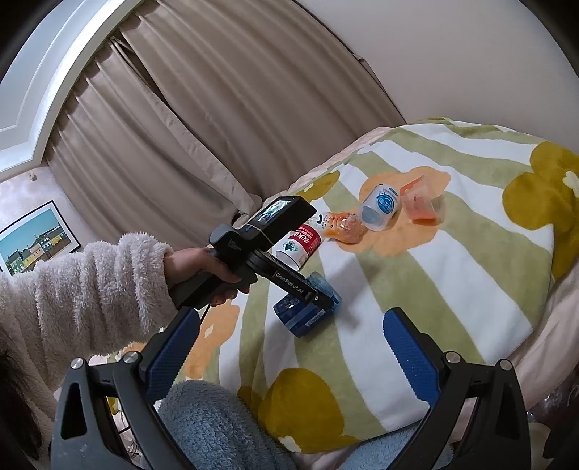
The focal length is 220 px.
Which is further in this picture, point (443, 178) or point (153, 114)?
point (153, 114)

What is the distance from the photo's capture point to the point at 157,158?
1.02 meters

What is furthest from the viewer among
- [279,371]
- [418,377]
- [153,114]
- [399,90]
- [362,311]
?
[153,114]

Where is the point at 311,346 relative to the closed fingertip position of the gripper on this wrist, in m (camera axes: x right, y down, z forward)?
(0.032, 0.113, 0.175)

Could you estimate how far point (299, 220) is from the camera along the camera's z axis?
22.4cm

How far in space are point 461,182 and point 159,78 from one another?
1395 mm

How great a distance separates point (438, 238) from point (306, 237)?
290mm

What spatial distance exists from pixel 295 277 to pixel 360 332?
0.13m

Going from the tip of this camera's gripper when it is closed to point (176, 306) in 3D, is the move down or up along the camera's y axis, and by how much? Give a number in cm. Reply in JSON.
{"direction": "down", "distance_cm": 2.9}

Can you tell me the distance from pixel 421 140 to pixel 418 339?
1.900 feet

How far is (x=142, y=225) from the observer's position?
49.89 inches

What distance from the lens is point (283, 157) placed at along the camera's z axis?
1238 millimetres

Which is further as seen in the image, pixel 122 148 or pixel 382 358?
pixel 122 148

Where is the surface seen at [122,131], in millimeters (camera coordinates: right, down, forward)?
(-983, -674, 906)

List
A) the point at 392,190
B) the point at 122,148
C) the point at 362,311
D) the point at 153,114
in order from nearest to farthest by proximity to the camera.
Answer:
the point at 362,311
the point at 392,190
the point at 153,114
the point at 122,148

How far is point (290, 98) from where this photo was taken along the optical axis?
1.01 meters

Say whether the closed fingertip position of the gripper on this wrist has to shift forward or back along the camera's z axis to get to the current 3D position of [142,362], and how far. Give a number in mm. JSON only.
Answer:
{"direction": "back", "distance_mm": 67}

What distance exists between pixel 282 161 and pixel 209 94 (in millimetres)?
591

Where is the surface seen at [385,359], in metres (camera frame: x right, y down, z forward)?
(0.110, 0.131, 0.213)

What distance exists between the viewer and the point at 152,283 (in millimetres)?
199

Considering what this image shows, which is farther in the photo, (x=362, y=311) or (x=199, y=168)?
(x=199, y=168)

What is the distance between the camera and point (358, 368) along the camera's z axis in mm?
230

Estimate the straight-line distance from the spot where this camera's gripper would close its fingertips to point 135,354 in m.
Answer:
0.09

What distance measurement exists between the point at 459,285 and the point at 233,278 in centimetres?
25.4

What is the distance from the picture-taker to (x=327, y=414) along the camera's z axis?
8.41 inches

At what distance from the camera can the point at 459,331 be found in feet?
0.56

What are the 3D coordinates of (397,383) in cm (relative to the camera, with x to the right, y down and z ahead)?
(11.8, 15.0, 18.6)
